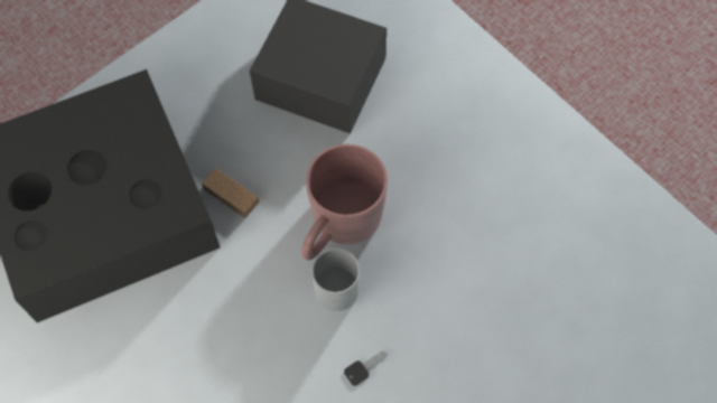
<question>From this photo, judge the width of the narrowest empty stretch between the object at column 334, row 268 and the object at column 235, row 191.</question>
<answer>about 10.2 centimetres</answer>
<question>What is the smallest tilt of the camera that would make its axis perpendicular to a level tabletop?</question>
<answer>about 25°</answer>
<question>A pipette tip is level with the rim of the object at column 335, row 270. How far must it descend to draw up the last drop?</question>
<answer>about 4.7 centimetres</answer>
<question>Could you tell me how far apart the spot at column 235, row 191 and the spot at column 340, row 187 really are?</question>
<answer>about 10.8 centimetres</answer>
